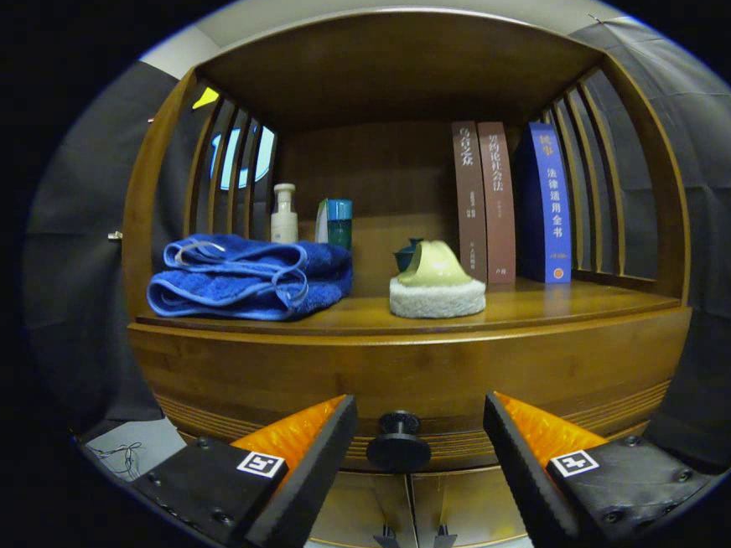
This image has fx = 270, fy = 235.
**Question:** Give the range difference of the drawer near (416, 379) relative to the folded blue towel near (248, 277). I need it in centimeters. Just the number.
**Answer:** -5.2

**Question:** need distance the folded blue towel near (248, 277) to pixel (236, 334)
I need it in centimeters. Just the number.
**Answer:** 5.2

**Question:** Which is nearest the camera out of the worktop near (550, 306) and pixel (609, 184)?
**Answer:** worktop near (550, 306)

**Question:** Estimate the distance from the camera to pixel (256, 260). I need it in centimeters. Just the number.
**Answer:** 23.0

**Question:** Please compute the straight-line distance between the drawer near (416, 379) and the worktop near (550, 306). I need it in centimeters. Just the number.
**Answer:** 12.7

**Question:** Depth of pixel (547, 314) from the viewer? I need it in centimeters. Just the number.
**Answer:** 15.7

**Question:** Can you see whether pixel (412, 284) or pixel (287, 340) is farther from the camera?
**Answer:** pixel (412, 284)

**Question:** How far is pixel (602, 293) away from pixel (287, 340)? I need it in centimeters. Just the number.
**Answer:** 28.6

